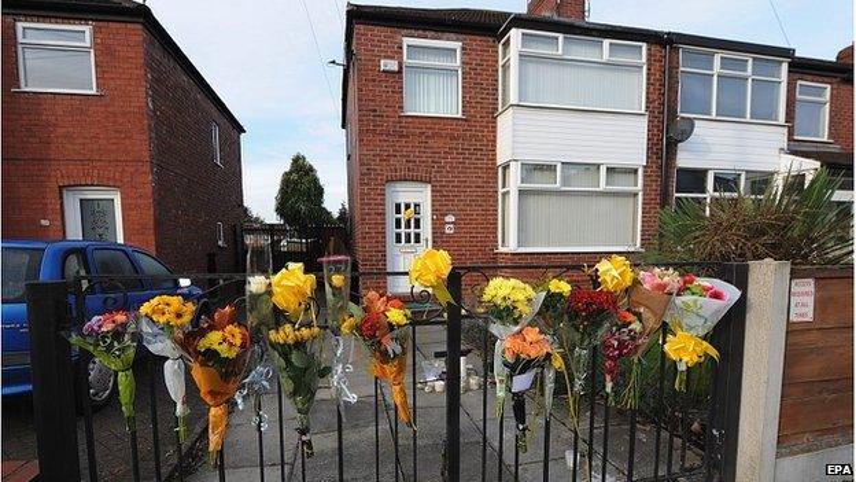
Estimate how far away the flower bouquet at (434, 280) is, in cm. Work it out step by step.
Endpoints: (443, 249), (443, 306)
Actual size ≈ 24.2 cm
Apparent size = 306 - 249 = 57 px
Focal length ≈ 420 px
Distance = focal length * actual size / apparent size = 420 * 24.2 / 57 = 178.3 cm
